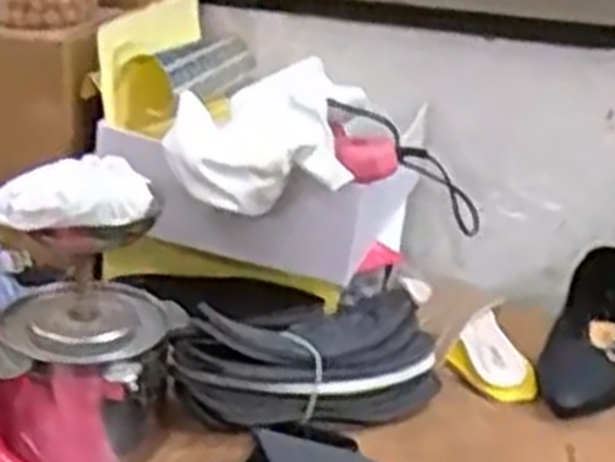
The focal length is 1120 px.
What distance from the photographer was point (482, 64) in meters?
1.200

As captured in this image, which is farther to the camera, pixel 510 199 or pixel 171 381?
pixel 510 199

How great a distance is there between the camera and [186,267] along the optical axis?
1.107 metres

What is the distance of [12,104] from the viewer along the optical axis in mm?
1280

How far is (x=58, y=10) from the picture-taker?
1.086m

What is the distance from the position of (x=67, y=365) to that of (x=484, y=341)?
438mm

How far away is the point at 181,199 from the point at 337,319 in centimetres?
18.6

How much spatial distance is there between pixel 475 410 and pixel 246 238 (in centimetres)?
26.5

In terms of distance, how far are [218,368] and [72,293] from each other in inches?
5.40

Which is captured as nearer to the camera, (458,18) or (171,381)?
(171,381)

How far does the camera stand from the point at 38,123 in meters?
1.309

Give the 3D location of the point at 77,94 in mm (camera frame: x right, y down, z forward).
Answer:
(-217, -128, 1064)

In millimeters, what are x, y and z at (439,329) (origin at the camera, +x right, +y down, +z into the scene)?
(131, 99, 1125)

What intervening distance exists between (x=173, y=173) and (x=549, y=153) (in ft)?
1.462

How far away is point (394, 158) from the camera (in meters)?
0.965

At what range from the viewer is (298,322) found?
41.49 inches

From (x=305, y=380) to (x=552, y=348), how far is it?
25.7cm

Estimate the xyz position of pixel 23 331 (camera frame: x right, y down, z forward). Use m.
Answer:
(-0.231, 0.081, 0.898)

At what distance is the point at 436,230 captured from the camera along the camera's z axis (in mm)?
1271

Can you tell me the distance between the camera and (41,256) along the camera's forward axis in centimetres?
116.5
